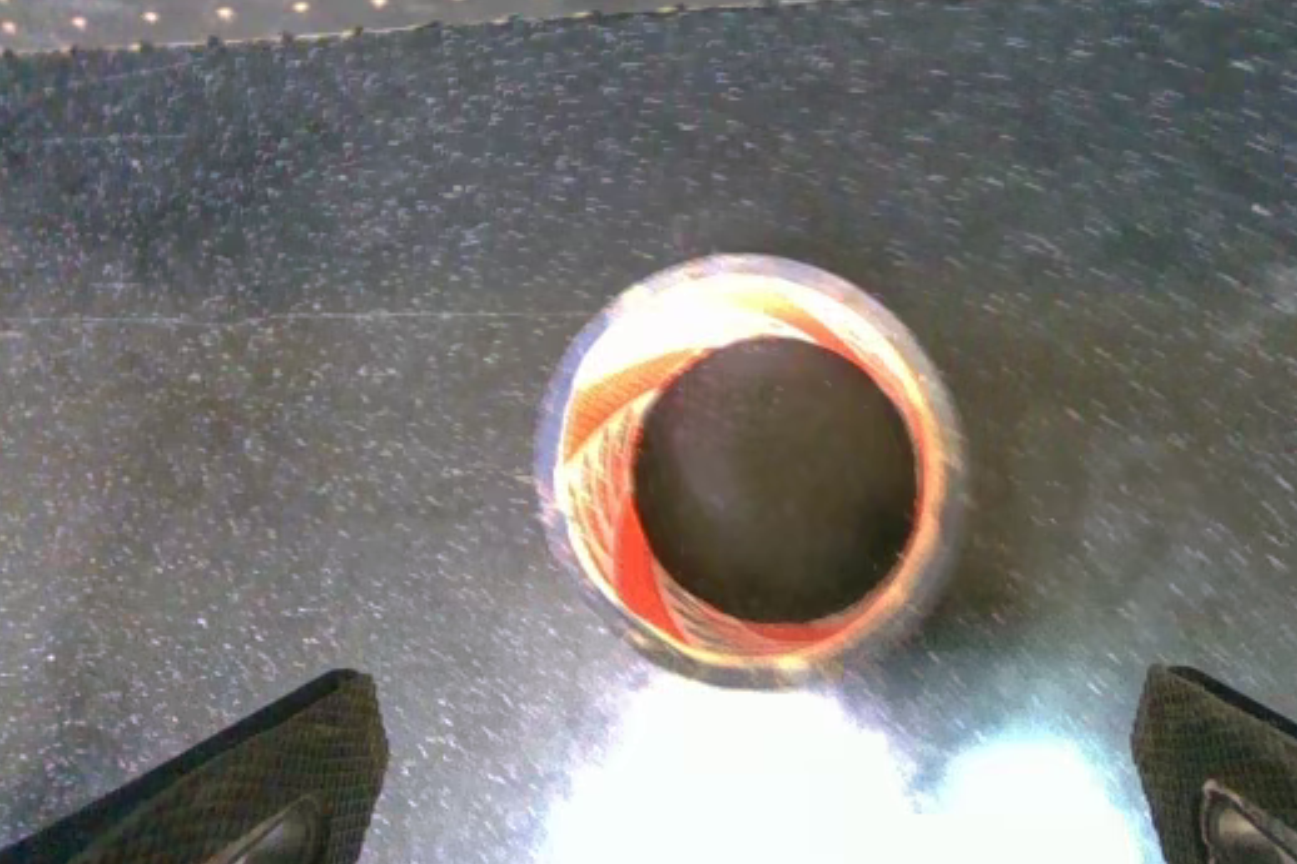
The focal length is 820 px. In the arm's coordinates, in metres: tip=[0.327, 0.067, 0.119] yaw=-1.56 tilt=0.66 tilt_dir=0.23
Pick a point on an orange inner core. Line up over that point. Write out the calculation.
Orange inner core: at (609, 484)
Where the gripper would land: (820, 629)
Error right in the image ~ -0.055 m
Error up in the image ~ 0.031 m
Image right, in the arm's axes = (cos(yaw), sin(yaw)) = (cos(-1.56), sin(-1.56)) = (0.011, -1.000)
Image up, in the arm's axes = (-sin(yaw), cos(yaw)) = (1.000, 0.011)
Move = error right * image right + error up * image up = -0.055 * (0.011, -1.000) + 0.031 * (1.000, 0.011) = (0.030, 0.055) m
Goal = tip + move = (0.327, 0.067) + (0.030, 0.055) = (0.357, 0.122) m
Distance to move = sqrt(0.030**2 + 0.055**2) = 0.063 m
Lined up before the move (within 0.02 m)? 0.063 >= 0.02, so no
